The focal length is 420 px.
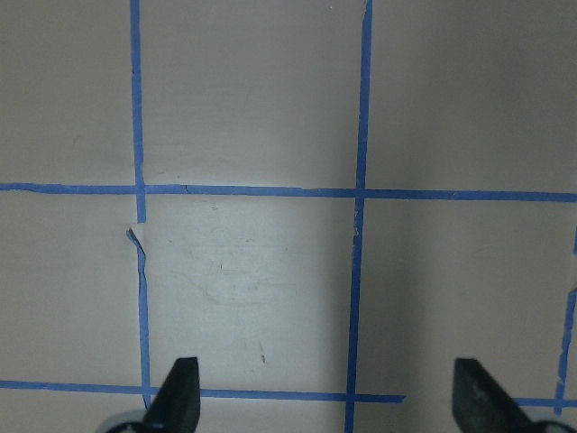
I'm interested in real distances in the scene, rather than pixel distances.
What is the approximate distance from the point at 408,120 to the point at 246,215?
202 millimetres

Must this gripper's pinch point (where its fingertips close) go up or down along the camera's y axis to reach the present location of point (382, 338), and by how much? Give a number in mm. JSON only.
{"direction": "down", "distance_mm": 81}

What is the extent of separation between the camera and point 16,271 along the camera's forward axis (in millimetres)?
479

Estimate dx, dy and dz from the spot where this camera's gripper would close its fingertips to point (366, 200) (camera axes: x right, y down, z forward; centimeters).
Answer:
(7.0, -7.7, 29.7)

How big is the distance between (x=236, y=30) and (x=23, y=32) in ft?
0.745

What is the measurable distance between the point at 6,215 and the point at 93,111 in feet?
0.512

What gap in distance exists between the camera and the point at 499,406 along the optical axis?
113 millimetres

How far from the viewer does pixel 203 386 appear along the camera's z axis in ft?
1.618

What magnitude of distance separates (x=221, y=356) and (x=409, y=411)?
23.0 cm

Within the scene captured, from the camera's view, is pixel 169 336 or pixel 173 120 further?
pixel 169 336

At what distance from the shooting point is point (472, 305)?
0.471 metres

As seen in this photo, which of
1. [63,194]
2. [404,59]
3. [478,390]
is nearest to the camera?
[478,390]

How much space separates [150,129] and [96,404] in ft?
1.092

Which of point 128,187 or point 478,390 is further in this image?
point 128,187

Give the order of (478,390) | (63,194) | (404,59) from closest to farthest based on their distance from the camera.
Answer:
1. (478,390)
2. (404,59)
3. (63,194)

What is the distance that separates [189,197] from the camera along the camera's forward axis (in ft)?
1.515

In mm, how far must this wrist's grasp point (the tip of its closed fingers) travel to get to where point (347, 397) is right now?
368

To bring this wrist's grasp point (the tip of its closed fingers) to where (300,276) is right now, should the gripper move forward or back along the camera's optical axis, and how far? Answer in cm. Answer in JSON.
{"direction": "forward", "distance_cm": 31.1}

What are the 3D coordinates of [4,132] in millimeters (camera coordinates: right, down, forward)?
(-314, -94, 457)

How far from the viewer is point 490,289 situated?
46.7 centimetres

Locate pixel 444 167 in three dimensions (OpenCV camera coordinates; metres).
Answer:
(0.166, -0.055, 0.450)

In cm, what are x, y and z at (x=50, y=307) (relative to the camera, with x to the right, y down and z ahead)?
(-27.8, 10.3, 48.4)

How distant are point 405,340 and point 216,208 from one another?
0.857ft

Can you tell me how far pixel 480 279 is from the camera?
46.6 centimetres

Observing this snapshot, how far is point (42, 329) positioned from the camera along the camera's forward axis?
48.9 cm

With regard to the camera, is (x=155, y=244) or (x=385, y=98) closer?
(x=385, y=98)

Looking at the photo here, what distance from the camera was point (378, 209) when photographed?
1.503 feet
